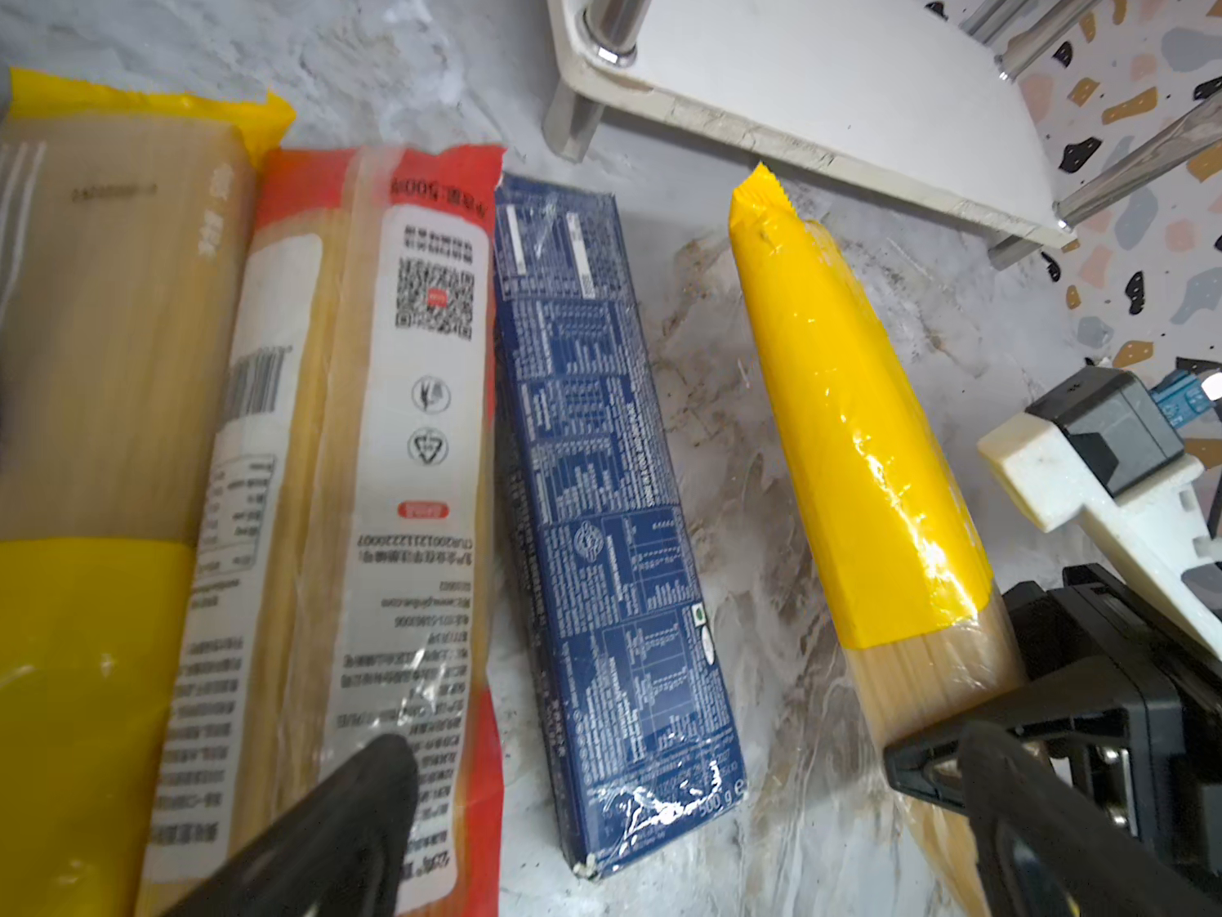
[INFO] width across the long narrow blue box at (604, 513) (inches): 3
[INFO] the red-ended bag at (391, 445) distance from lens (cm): 16
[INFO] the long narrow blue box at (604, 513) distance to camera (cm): 22
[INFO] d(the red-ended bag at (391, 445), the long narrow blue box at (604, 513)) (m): 0.08
